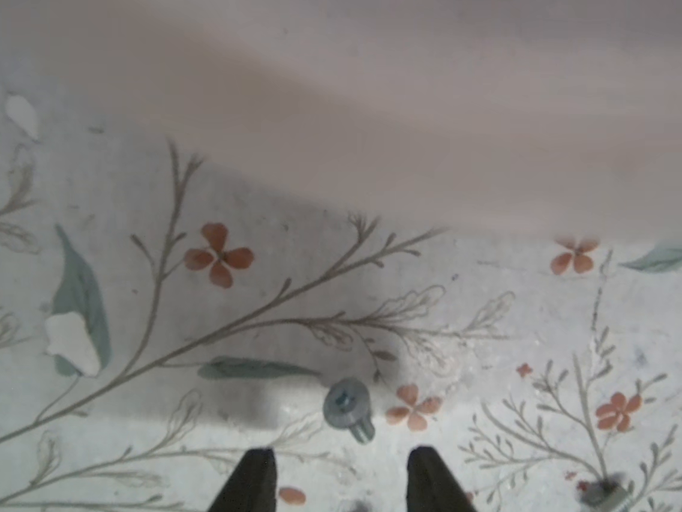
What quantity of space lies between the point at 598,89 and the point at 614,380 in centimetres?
6.8

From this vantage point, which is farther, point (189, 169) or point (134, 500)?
point (134, 500)

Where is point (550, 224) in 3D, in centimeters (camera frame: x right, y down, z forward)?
(4.7, -0.7, 8.9)

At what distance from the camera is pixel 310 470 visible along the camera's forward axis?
0.090m

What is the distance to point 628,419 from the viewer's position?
10.8 centimetres

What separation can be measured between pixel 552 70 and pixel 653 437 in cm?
9.8

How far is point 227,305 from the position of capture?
0.308ft

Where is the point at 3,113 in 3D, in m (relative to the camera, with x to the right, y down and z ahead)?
(-0.065, -0.026, 0.078)

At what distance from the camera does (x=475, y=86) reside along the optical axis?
7.9cm

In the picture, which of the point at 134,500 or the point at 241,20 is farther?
the point at 134,500

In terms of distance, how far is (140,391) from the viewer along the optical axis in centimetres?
10.1

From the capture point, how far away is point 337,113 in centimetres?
8.0

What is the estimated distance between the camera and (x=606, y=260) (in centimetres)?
9.2

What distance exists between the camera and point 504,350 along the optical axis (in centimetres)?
9.9

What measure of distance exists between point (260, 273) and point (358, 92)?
0.042 meters

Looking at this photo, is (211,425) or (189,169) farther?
(211,425)

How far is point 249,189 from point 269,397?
0.160 feet

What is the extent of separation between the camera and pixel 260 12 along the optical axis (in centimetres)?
7.3

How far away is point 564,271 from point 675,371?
0.044 meters

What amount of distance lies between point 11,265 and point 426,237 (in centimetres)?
9.0

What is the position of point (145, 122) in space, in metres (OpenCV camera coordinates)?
(-0.039, -0.025, 0.080)
